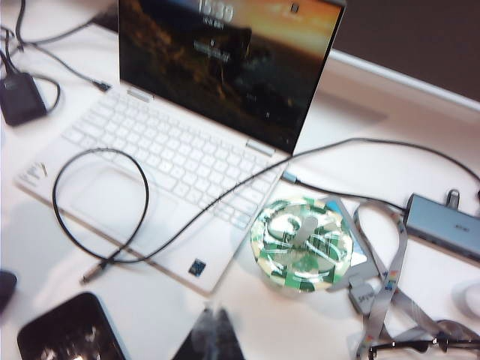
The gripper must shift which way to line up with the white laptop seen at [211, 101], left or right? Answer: Left.
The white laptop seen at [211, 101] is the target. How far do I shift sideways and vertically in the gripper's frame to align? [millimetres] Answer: You'd move 46 mm to the left and 77 mm down.
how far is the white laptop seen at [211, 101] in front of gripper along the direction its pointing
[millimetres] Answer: 404 mm ahead.
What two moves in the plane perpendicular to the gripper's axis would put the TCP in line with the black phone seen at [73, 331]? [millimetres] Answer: Aligning the claw with the black phone seen at [73, 331] in the end effector's frame takes 163 mm to the left and 225 mm down.
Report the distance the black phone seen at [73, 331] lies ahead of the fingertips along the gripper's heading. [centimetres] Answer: Roughly 14 cm ahead of the tips.
